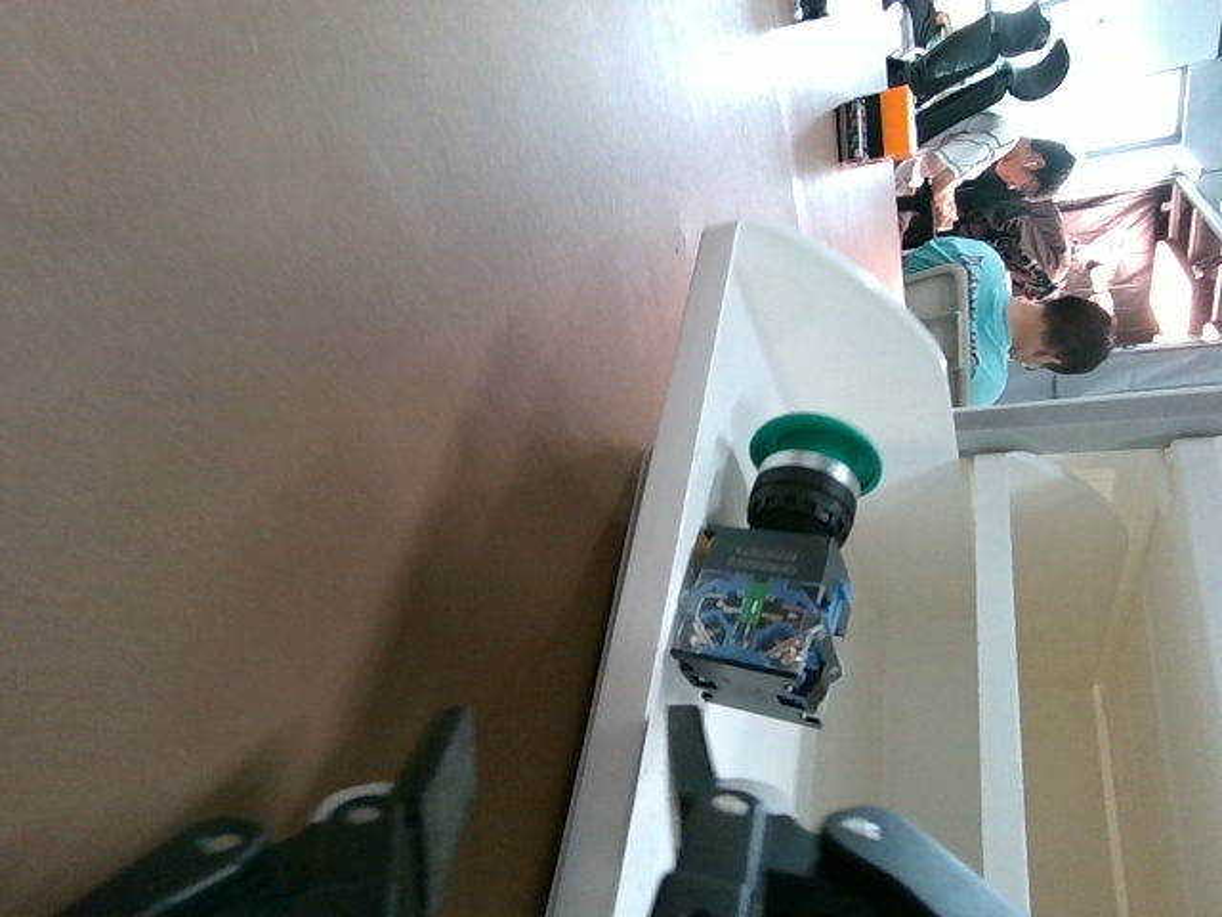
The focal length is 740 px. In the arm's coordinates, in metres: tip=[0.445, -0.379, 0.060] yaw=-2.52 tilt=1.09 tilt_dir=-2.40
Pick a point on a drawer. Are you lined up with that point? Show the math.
Drawer: pixel (669, 574)
Going straight down, the gripper lands at: (348, 706)
Offset right in the picture ~ 0.037 m
Offset up in the picture ~ 0.035 m
Picture right, in the arm's axes = (cos(yaw), sin(yaw)) = (cos(-2.52), sin(-2.52)) = (-0.813, -0.582)
Picture up, in the arm's axes = (-sin(yaw), cos(yaw)) = (0.582, -0.813)
Move = offset right * picture right + offset up * picture up = 0.037 * (-0.813, -0.582) + 0.035 * (0.582, -0.813) = (-0.010, -0.050) m
Goal = tip + move = (0.445, -0.379) + (-0.010, -0.050) = (0.435, -0.429) m
Distance to move = sqrt((-0.010)**2 + (-0.050)**2) = 0.051 m
Lined up (within 0.02 m)? 0.051 >= 0.02, so no
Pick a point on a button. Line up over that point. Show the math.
Button: pixel (783, 554)
Going straight down, the gripper lands at: (348, 706)
Offset right in the picture ~ 0.066 m
Offset up in the picture ~ 0.037 m
Picture right, in the arm's axes = (cos(yaw), sin(yaw)) = (cos(-2.52), sin(-2.52)) = (-0.813, -0.582)
Picture up, in the arm's axes = (-sin(yaw), cos(yaw)) = (0.582, -0.813)
Move = offset right * picture right + offset up * picture up = 0.066 * (-0.813, -0.582) + 0.037 * (0.582, -0.813) = (-0.032, -0.068) m
Goal = tip + move = (0.445, -0.379) + (-0.032, -0.068) = (0.413, -0.447) m
Distance to move = sqrt((-0.032)**2 + (-0.068)**2) = 0.075 m
Lined up to begin with (within 0.02 m)? 0.075 >= 0.02, so no
